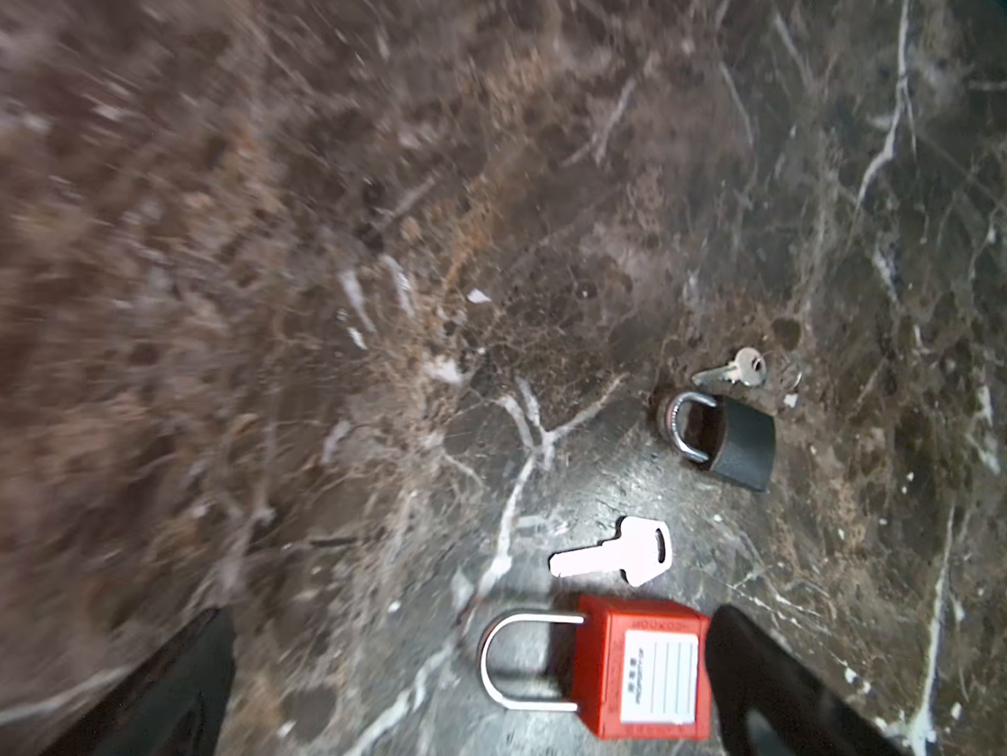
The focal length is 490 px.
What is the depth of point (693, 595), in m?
0.202
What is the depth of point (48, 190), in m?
0.161
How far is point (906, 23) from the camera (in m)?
0.296
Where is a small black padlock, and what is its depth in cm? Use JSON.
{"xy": [720, 433], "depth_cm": 20.4}
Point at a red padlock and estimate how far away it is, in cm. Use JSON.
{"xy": [641, 689], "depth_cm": 17.0}
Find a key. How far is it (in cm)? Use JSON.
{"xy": [636, 552], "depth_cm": 19.7}
